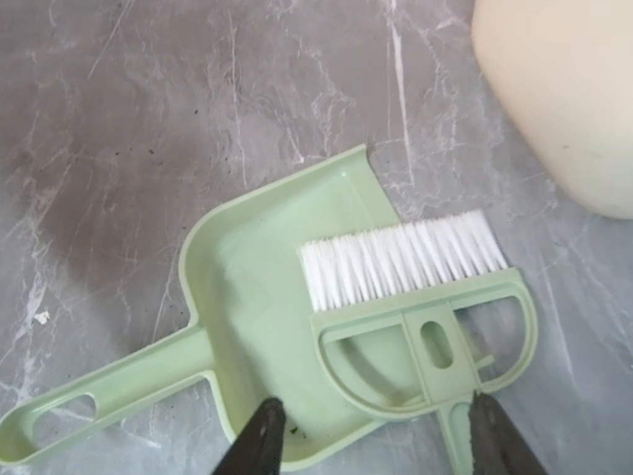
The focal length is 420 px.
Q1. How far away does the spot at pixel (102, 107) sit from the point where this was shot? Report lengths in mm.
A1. About 298 mm.

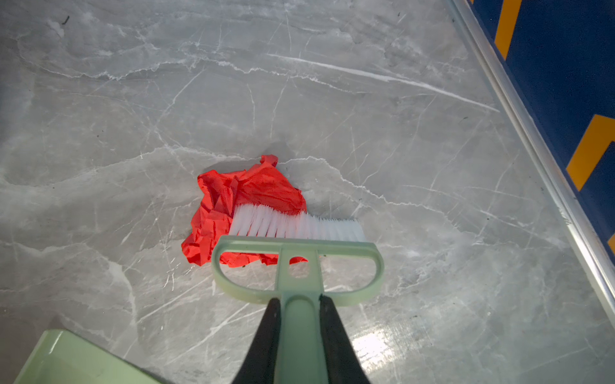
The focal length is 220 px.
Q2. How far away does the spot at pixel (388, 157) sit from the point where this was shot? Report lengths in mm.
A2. About 200 mm.

